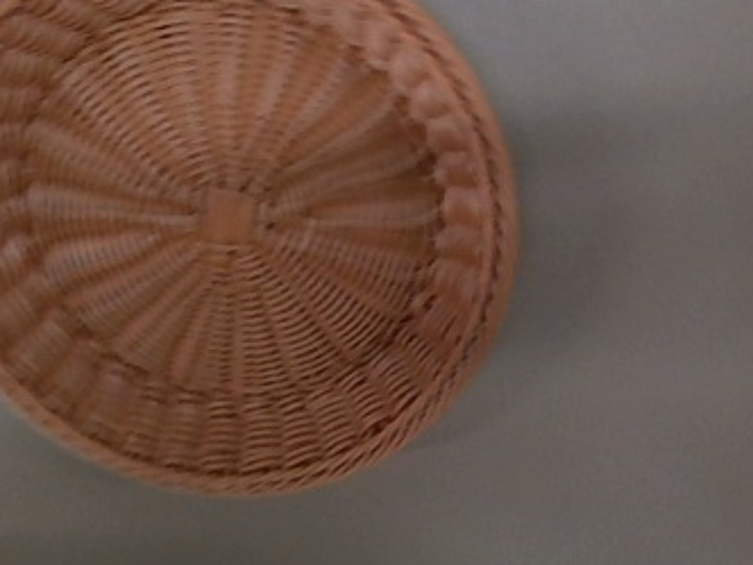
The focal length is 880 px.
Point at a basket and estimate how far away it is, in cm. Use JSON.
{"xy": [212, 171], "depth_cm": 46.1}
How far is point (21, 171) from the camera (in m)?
0.450
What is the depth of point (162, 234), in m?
0.472
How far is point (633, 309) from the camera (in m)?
0.521
